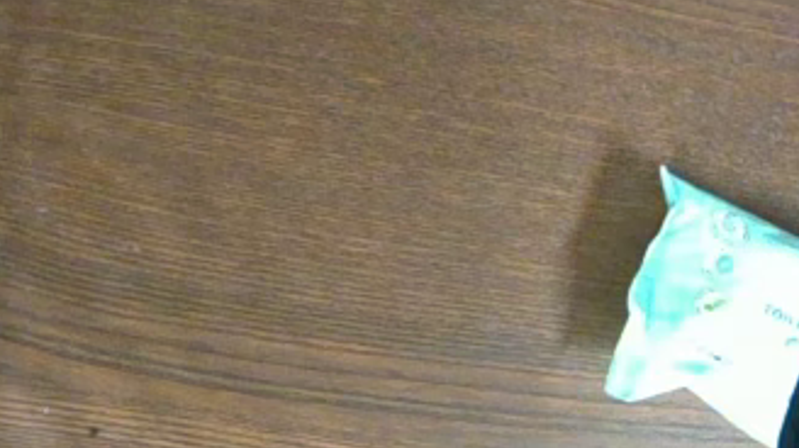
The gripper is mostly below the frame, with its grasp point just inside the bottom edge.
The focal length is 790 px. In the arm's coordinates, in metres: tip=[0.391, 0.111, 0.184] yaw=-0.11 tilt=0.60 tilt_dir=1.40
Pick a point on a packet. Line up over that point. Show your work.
Packet: at (758, 305)
Where the gripper would land: (316, 323)
Offset right in the image: about 0.147 m
Offset up in the image: about 0.009 m
Image right, in the arm's axes = (cos(yaw), sin(yaw)) = (cos(-0.11), sin(-0.11)) = (0.994, -0.110)
Image up, in the arm's axes = (-sin(yaw), cos(yaw)) = (0.110, 0.994)
Move = offset right * image right + offset up * image up = 0.147 * (0.994, -0.110) + 0.009 * (0.110, 0.994) = (0.147, -0.007) m
Target = tip + move = (0.391, 0.111) + (0.147, -0.007) = (0.538, 0.104) m
Length of the move = sqrt(0.147^2 + (-0.007)^2) = 0.147 m
Lined up before the move (within 0.02 m)? 0.147 >= 0.02, so no
